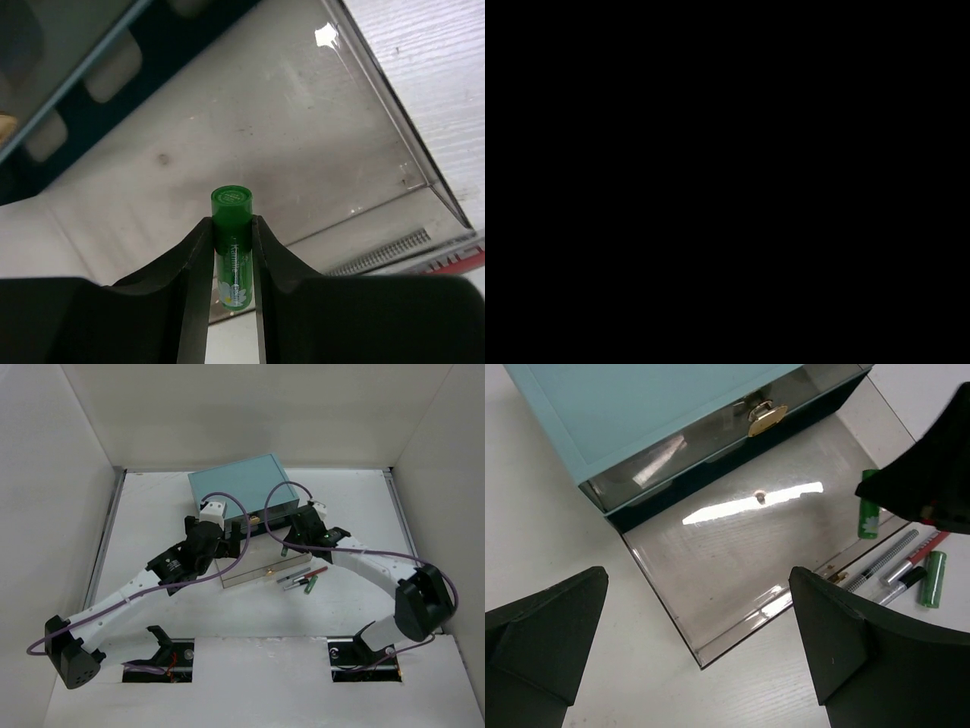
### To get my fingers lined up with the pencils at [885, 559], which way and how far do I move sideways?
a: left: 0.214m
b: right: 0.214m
b

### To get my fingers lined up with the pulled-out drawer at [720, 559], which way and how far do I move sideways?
right: 0.013m

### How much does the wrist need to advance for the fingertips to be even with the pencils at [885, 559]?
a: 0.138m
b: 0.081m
a

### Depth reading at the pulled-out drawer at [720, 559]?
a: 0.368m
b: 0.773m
a

